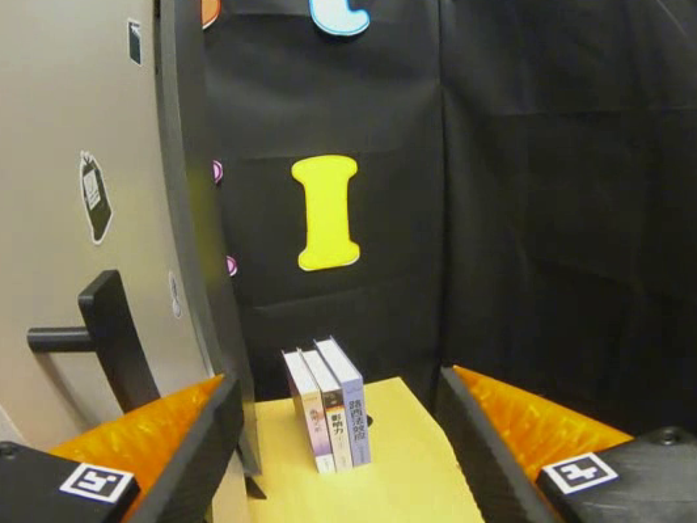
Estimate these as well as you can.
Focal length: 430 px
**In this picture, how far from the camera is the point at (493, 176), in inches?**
The camera is 43.4 inches from the point at (493, 176).

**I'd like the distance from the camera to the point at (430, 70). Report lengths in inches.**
Approximately 43.2 inches.

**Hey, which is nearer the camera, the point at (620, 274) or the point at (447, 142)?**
the point at (620, 274)

